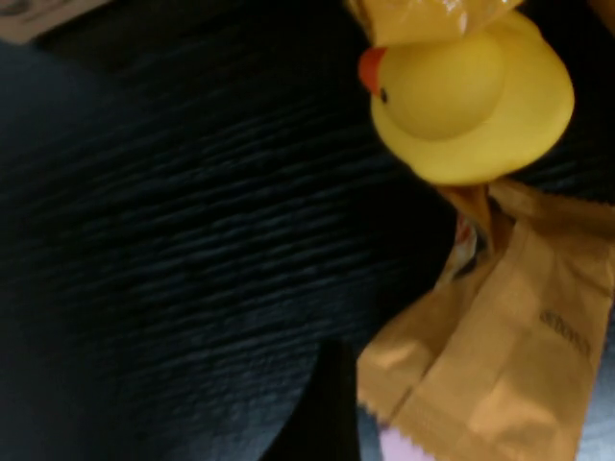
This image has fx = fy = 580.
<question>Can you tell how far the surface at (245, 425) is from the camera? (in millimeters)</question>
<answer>79 mm.</answer>
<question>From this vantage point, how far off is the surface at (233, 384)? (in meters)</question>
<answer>0.090 m.</answer>
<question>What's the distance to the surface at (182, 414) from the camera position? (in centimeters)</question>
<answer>17.6 cm.</answer>
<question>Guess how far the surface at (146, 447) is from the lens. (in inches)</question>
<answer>7.0 in.</answer>
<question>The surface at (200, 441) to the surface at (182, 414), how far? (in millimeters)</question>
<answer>106 mm.</answer>
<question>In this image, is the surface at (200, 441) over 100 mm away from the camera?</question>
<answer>No.</answer>
